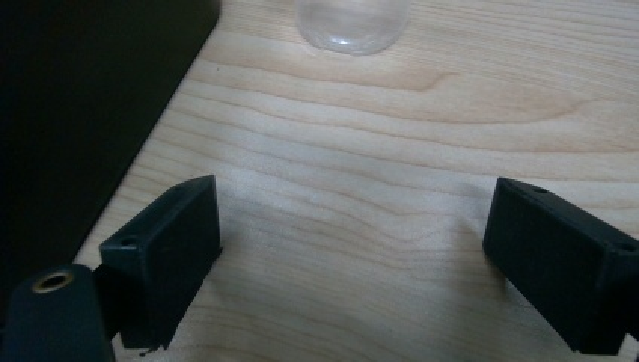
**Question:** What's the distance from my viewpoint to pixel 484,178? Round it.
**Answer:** 11 cm.

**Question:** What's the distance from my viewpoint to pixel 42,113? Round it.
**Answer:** 8 cm.

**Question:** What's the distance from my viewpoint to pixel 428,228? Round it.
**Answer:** 10 cm.

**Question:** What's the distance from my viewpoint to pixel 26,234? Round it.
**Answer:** 8 cm.

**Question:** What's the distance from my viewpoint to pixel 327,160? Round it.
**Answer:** 11 cm.

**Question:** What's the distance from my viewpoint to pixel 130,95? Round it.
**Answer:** 11 cm.

